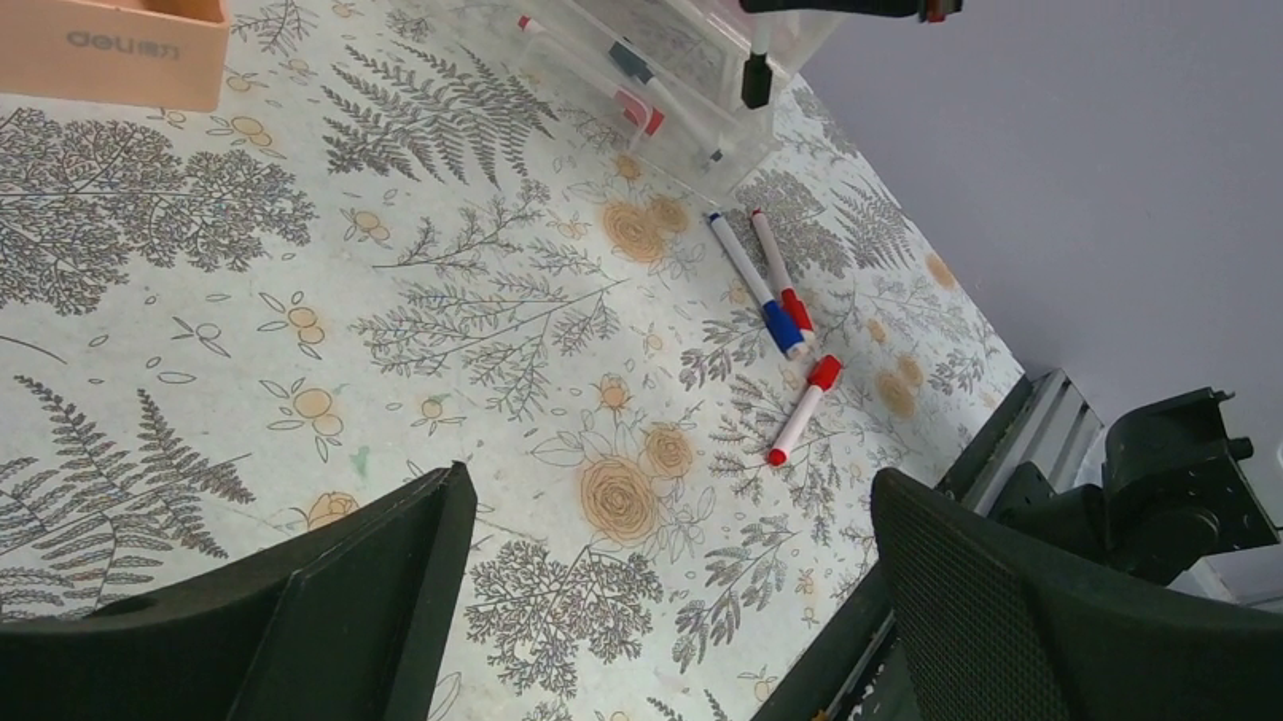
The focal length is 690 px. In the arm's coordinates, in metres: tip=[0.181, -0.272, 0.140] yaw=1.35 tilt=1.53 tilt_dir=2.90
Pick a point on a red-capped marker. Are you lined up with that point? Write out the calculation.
Red-capped marker: at (822, 378)
Spot straight below the gripper: (455, 632)
Gap right in the picture ≈ 0.191 m
Gap up in the picture ≈ 0.188 m
Picture right, in the arm's axes = (cos(yaw), sin(yaw)) = (cos(1.35), sin(1.35)) = (0.219, 0.976)
Picture up, in the arm's axes = (-sin(yaw), cos(yaw)) = (-0.976, 0.219)
Move = gap right · picture right + gap up · picture up = 0.191 · (0.219, 0.976) + 0.188 · (-0.976, 0.219) = (-0.142, 0.228) m
New position = tip + move = (0.181, -0.272) + (-0.142, 0.228) = (0.039, -0.044) m
Length of the move = √((-0.142)² + 0.228²) = 0.269 m
Lined up (within 0.02 m)? 0.269 ≥ 0.02, so no
